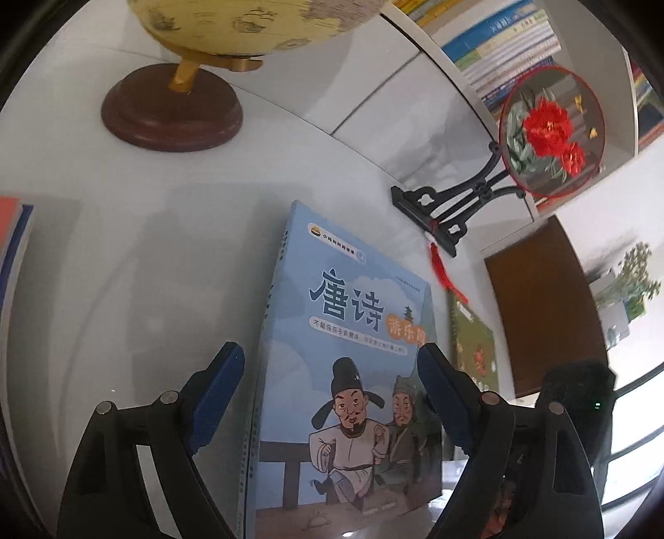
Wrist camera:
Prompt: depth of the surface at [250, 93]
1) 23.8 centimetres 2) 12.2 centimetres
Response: 1) 23.8 centimetres

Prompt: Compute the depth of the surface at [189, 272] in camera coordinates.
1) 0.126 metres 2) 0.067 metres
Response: 1) 0.126 metres

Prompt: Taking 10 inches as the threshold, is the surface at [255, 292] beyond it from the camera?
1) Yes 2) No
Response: 2) No

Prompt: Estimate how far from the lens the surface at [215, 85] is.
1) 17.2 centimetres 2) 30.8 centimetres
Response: 1) 17.2 centimetres

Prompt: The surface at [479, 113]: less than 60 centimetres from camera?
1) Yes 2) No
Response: 1) Yes

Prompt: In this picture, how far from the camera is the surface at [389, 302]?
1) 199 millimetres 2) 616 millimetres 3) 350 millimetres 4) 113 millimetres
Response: 1) 199 millimetres

